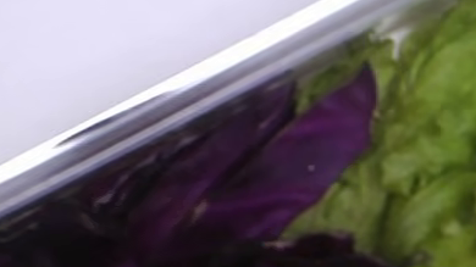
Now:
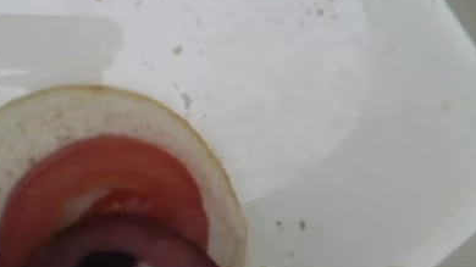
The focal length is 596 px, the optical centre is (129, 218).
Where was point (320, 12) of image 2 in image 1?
out of view
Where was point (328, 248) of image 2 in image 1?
out of view
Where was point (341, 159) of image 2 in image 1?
out of view
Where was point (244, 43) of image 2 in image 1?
out of view
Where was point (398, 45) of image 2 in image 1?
out of view
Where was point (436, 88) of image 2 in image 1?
out of view
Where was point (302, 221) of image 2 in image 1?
out of view
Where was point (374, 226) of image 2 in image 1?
out of view
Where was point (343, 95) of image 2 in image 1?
out of view
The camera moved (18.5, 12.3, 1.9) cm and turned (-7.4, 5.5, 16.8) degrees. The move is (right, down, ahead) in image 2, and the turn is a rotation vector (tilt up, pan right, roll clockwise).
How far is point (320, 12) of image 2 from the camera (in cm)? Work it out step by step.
In image 1: out of view, so can't triangulate
Estimated depth ≈ 17.1 cm
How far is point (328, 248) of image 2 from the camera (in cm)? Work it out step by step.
In image 1: out of view, so can't triangulate
Estimated depth ≈ 19.1 cm
